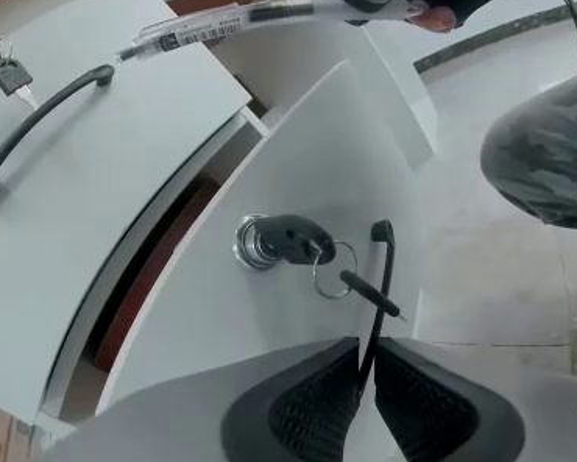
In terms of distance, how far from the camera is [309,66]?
0.661 m

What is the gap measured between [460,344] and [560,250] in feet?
0.851

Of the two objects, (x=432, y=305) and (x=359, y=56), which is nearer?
(x=432, y=305)

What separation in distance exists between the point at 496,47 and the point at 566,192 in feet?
5.153

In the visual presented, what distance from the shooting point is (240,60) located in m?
0.748

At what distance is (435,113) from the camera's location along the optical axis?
82.0 cm

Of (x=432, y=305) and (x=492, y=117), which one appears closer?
(x=432, y=305)

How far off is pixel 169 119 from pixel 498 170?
0.315 m

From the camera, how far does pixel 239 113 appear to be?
23.0 centimetres

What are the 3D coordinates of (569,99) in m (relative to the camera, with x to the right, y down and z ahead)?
(0.220, -0.113, 0.085)

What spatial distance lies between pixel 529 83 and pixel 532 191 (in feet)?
2.995

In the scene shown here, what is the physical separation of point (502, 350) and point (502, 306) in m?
0.079

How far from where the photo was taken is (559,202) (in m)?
0.122

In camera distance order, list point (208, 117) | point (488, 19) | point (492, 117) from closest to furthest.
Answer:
point (208, 117) → point (492, 117) → point (488, 19)

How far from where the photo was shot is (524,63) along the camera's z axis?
560 mm

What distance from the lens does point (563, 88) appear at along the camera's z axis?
3.63 inches

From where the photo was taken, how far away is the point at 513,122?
0.489ft

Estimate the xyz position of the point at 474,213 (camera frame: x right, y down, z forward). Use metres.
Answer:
(0.427, -0.039, 0.433)

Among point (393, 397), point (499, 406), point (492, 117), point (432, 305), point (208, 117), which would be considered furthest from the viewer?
point (492, 117)

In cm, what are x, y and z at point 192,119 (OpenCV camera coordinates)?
(-8.4, -9.0, 19.1)

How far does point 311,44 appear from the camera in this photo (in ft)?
1.961

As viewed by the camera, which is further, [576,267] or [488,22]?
[488,22]

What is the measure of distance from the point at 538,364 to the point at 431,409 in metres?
0.368
